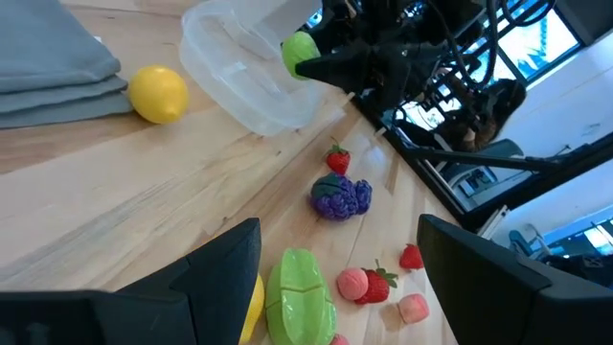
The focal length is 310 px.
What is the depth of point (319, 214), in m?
0.348
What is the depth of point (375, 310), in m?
0.322
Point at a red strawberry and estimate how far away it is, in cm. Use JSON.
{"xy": [412, 263], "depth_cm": 42.3}
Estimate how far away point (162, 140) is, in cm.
25.3
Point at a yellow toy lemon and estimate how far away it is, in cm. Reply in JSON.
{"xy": [158, 94], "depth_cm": 23.2}
